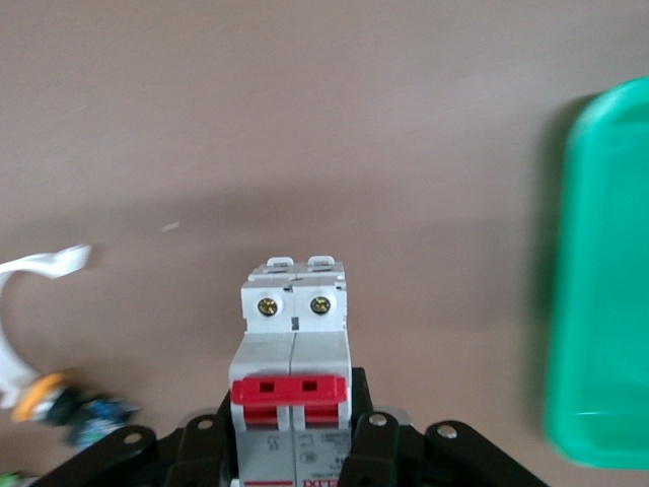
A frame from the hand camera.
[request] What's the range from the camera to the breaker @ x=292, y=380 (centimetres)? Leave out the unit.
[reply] 11.4
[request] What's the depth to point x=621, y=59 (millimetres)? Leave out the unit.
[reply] 246
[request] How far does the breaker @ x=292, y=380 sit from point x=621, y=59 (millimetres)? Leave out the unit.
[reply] 284
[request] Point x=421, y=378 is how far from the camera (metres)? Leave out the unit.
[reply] 0.305
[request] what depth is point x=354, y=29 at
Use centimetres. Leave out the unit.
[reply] 25.4
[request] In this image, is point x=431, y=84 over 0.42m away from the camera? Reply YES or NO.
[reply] NO
